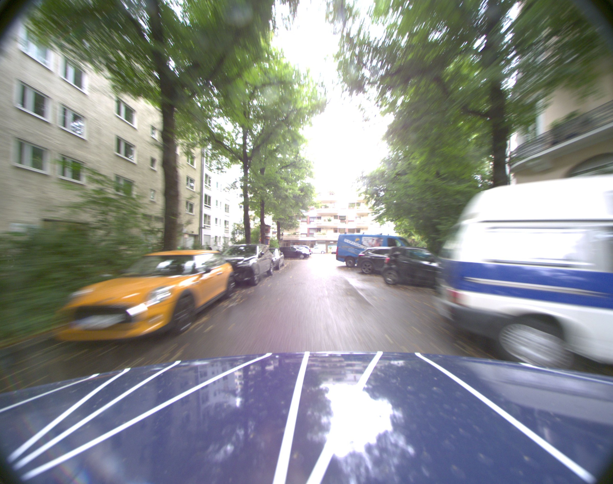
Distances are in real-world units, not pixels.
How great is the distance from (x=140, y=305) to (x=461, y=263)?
4.69 meters

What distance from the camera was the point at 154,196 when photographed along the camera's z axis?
62.1ft

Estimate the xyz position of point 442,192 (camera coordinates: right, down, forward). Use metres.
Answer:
(8.49, -3.26, 13.56)

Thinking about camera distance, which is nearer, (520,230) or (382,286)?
(520,230)

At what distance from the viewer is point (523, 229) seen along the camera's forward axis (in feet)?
8.78

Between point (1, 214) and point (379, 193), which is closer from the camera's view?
point (1, 214)

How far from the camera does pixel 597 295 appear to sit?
7.41 ft

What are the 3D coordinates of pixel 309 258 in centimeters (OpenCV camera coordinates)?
(21, 170, 2519)

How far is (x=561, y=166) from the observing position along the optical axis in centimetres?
1128

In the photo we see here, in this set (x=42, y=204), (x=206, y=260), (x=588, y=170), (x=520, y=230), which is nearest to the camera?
(x=520, y=230)

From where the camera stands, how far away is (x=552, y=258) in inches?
99.2

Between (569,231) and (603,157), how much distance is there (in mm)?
13363

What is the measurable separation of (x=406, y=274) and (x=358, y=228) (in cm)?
4442

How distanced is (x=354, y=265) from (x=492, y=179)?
8.30 meters

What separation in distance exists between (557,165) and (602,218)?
14.1 m

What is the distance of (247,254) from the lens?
11.0 metres

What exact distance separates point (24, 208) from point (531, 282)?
1822cm

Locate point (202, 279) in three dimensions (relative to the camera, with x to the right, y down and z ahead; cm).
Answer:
(-221, 74, 453)

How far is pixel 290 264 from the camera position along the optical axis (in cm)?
1890

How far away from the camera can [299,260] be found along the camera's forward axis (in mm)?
23676

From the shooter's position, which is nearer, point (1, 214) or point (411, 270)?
point (411, 270)

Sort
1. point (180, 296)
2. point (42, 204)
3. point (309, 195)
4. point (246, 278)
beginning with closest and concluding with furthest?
point (180, 296)
point (246, 278)
point (42, 204)
point (309, 195)

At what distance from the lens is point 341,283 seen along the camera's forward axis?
8993 millimetres
